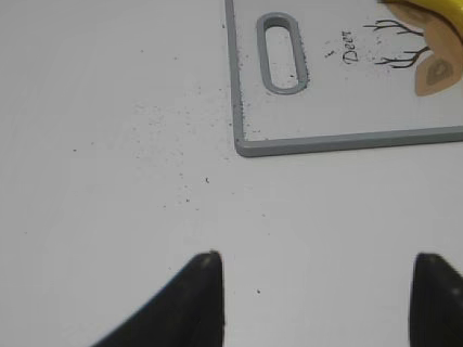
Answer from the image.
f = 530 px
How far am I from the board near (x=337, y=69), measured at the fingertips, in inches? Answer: Roughly 14.6 in.
